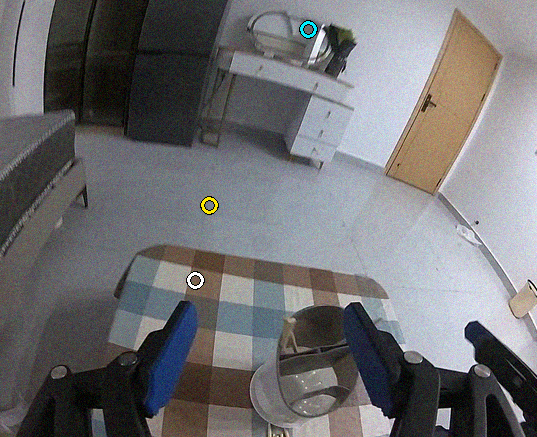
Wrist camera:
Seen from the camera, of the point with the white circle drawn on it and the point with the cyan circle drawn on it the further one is the point with the cyan circle drawn on it.
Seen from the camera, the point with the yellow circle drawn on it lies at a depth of 1.3m.
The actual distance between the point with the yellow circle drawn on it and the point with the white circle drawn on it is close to 0.8m.
